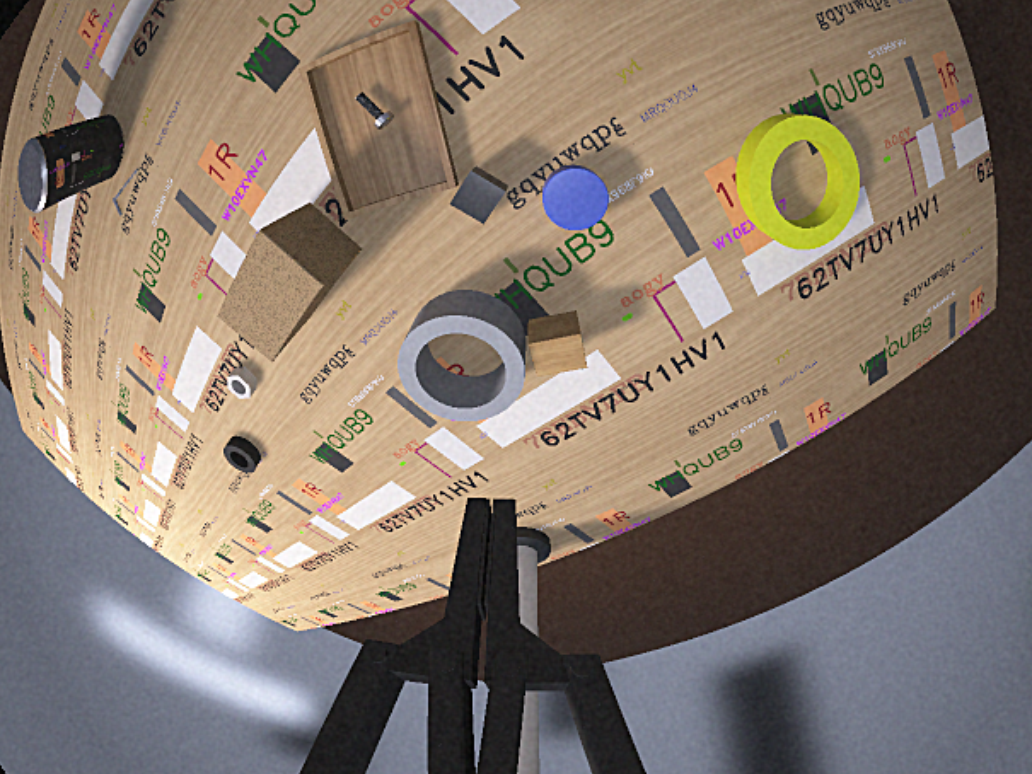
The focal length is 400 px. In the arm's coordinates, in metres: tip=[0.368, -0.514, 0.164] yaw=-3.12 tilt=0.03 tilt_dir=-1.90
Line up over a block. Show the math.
Block: at (556, 343)
Spot straight below the gripper: (520, 238)
Gap right in the picture ≈ 0.031 m
Gap up in the picture ≈ -0.073 m
Picture right, in the arm's axes = (cos(yaw), sin(yaw)) = (cos(-3.12), sin(-3.12)) = (-1.000, -0.022)
Picture up, in the arm's axes = (-sin(yaw), cos(yaw)) = (0.022, -1.000)
Move = gap right * picture right + gap up * picture up = 0.031 * (-1.000, -0.022) + (-0.073) * (0.022, -1.000) = (-0.033, 0.072) m
Goal = tip + move = (0.368, -0.514) + (-0.033, 0.072) = (0.335, -0.442) m
Distance to move = sqrt((-0.033)^2 + 0.072^2) = 0.079 m
Lined up before moving (within 0.02 m)? 0.079 >= 0.02, so no
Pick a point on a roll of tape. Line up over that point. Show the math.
Roll of tape: at (456, 387)
Spot straight below the gripper: (520, 238)
Gap right in the picture ≈ -0.058 m
Gap up in the picture ≈ -0.136 m
Picture right, in the arm's axes = (cos(yaw), sin(yaw)) = (cos(-3.12), sin(-3.12)) = (-1.000, -0.022)
Picture up, in the arm's axes = (-sin(yaw), cos(yaw)) = (0.022, -1.000)
Move = gap right * picture right + gap up * picture up = -0.058 * (-1.000, -0.022) + (-0.136) * (0.022, -1.000) = (0.055, 0.137) m
Goal = tip + move = (0.368, -0.514) + (0.055, 0.137) = (0.423, -0.377) m
Distance to move = sqrt(0.055^2 + 0.137^2) = 0.148 m
Lined up before moving (within 0.02 m)? 0.148 >= 0.02, so no
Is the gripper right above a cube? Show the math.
Cube: at (478, 195)
Spot straight below the gripper: (520, 238)
Gap right in the picture ≈ -0.028 m
Gap up in the picture ≈ 0.041 m
Picture right, in the arm's axes = (cos(yaw), sin(yaw)) = (cos(-3.12), sin(-3.12)) = (-1.000, -0.022)
Picture up, in the arm's axes = (-sin(yaw), cos(yaw)) = (0.022, -1.000)
Move = gap right * picture right + gap up * picture up = -0.028 * (-1.000, -0.022) + 0.041 * (0.022, -1.000) = (0.029, -0.040) m
Goal = tip + move = (0.368, -0.514) + (0.029, -0.040) = (0.397, -0.554) m
Distance to move = sqrt(0.029^2 + (-0.040)^2) = 0.049 m
Lined up (within 0.02 m)? 0.049 >= 0.02, so no
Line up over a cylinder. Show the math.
Cylinder: at (575, 198)
Spot straight below the gripper: (520, 238)
Gap right in the picture ≈ 0.040 m
Gap up in the picture ≈ 0.038 m
Picture right, in the arm's axes = (cos(yaw), sin(yaw)) = (cos(-3.12), sin(-3.12)) = (-1.000, -0.022)
Picture up, in the arm's axes = (-sin(yaw), cos(yaw)) = (0.022, -1.000)
Move = gap right * picture right + gap up * picture up = 0.040 * (-1.000, -0.022) + 0.038 * (0.022, -1.000) = (-0.039, -0.039) m
Goal = tip + move = (0.368, -0.514) + (-0.039, -0.039) = (0.329, -0.553) m
Distance to move = sqrt((-0.039)^2 + (-0.039)^2) = 0.055 m
Lined up before moving (within 0.02 m)? 0.055 >= 0.02, so no
